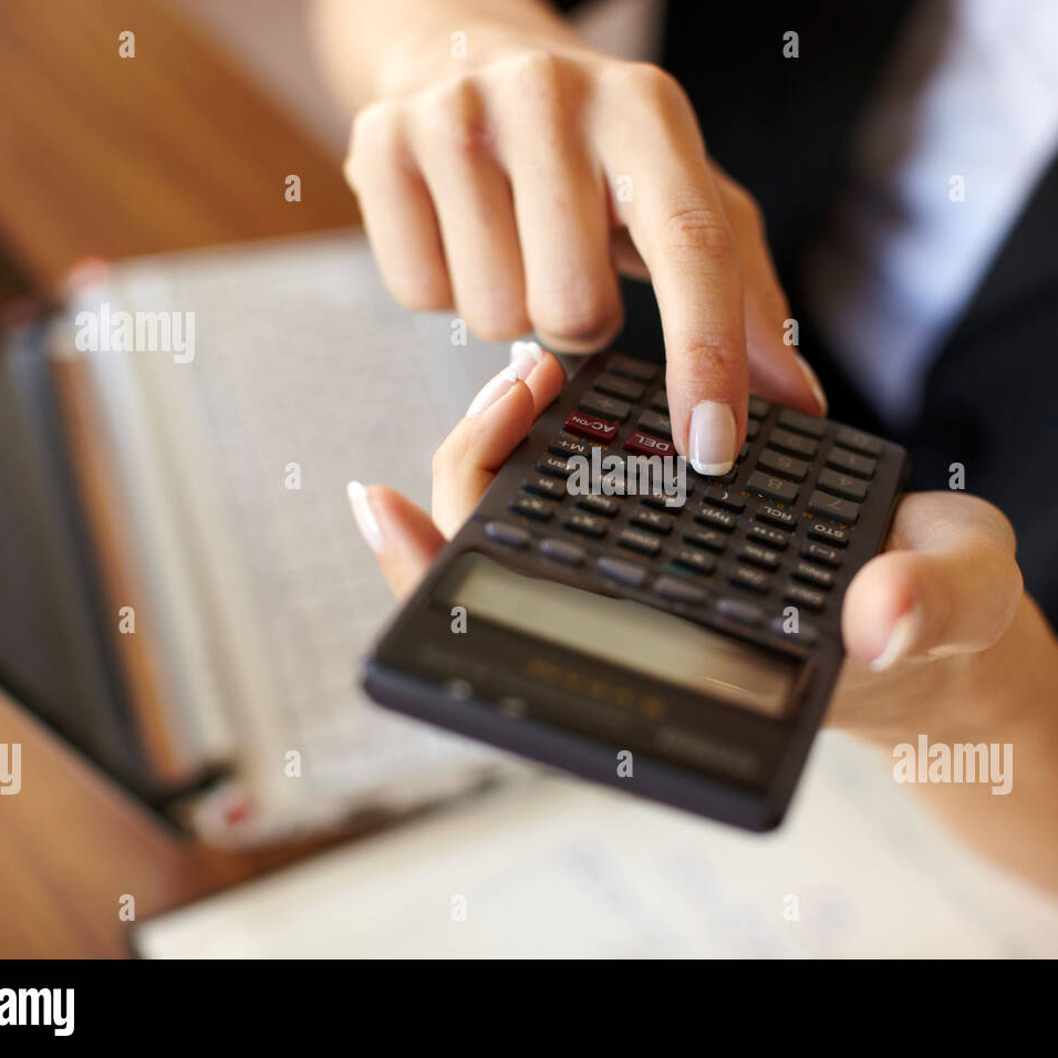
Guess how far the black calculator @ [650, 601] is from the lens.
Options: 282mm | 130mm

282mm

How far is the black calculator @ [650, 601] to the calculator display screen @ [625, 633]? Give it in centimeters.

1.1cm

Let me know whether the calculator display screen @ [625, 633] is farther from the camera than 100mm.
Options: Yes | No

Yes

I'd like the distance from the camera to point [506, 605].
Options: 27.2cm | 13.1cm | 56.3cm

27.2cm

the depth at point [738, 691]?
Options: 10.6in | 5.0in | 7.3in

10.6in

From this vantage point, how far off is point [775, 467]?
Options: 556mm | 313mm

313mm

